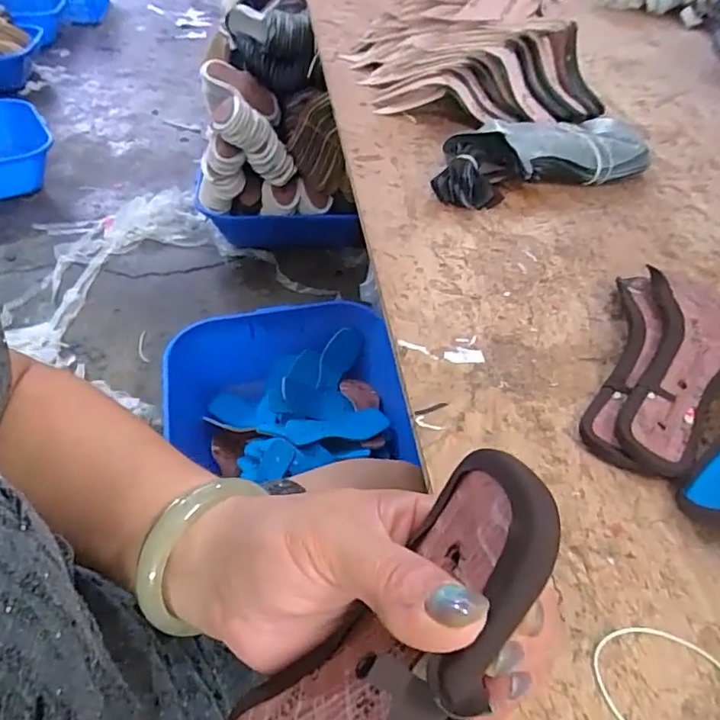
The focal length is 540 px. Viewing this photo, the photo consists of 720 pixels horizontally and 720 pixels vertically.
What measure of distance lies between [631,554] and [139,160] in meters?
2.34

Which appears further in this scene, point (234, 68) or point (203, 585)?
point (234, 68)

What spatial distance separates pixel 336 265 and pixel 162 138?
1.21 m

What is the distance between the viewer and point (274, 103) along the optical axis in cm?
155.6

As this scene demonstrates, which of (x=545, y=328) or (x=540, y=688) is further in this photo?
(x=545, y=328)

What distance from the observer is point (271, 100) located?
5.140ft

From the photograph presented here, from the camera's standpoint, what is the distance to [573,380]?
450mm

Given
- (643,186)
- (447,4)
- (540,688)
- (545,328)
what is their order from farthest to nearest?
(447,4) > (643,186) > (545,328) > (540,688)

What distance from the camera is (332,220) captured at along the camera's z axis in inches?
63.62

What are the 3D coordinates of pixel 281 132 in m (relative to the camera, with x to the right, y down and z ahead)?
(-0.237, -0.691, 1.645)

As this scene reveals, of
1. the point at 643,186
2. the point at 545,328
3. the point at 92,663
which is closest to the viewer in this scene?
the point at 92,663

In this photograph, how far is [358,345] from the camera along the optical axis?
1311mm

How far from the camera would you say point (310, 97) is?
1.54 meters

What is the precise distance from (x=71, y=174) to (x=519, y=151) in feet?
6.66

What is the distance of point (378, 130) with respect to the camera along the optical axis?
0.77 metres

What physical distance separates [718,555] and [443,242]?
370 mm

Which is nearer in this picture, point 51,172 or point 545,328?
point 545,328

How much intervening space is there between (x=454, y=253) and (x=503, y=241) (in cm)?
6.4

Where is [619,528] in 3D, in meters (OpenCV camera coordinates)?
(0.172, 0.112, 0.360)

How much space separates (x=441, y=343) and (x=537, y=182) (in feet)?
1.10

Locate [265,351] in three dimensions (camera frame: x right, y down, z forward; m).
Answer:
(-0.227, -0.019, 1.303)

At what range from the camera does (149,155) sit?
7.333ft

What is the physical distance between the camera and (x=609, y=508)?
0.37m
